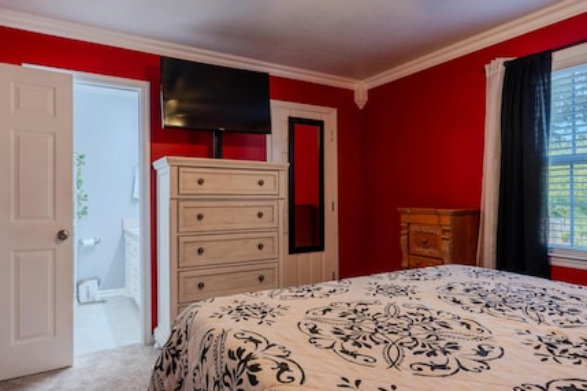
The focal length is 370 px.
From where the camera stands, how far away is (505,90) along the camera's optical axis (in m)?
2.93

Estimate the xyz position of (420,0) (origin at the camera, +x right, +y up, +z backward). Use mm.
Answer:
(845, 1314, -2527)

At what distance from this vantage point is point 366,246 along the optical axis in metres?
4.29

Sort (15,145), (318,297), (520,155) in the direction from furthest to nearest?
(520,155), (15,145), (318,297)

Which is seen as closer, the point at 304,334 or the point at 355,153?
the point at 304,334

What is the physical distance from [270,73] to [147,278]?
2.25 m

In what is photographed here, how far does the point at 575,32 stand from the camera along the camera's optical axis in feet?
8.71

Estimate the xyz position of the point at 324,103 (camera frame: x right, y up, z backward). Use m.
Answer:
(0.33, 1.02, -4.08)

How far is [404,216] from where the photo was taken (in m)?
3.30

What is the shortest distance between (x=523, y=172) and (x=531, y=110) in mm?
456

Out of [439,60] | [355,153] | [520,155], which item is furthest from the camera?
[355,153]

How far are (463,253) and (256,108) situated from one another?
2.10m

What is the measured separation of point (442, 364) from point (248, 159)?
2912mm

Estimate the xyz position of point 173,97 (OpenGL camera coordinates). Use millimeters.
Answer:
(-971, 783, -2882)

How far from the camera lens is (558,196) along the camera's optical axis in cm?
278

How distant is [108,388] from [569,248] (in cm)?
320

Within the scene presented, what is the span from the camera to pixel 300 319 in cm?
121

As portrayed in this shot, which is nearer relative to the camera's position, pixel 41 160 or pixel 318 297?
pixel 318 297

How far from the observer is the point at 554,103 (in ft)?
9.10

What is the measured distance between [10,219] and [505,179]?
3.52 m

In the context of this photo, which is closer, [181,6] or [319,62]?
[181,6]

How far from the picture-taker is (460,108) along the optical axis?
3324 mm

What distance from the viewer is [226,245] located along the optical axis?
110 inches
